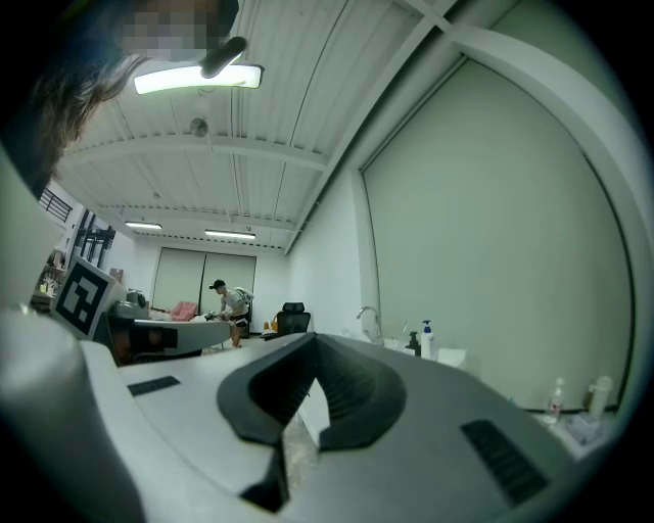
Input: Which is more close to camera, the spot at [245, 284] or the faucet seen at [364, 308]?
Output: The faucet seen at [364, 308]
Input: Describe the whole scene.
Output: A wide fisheye view looks over a grey gripper with dark jaws into a white room with a ribbed ceiling and bright strip lights. On the right, a faucet and several bottles stand beneath a large window covered by a pale blind. A person in a cap bends over a table at the back, and part of another person, with a blurred face, is at the upper left.
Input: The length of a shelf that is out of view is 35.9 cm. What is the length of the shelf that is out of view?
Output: The shelf is 35.9 cm long.
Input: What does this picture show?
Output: It is a fisheye view past a dark gripper into a bright white room, where a person in a cap leans over a table in the background.
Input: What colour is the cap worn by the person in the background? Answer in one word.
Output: Black
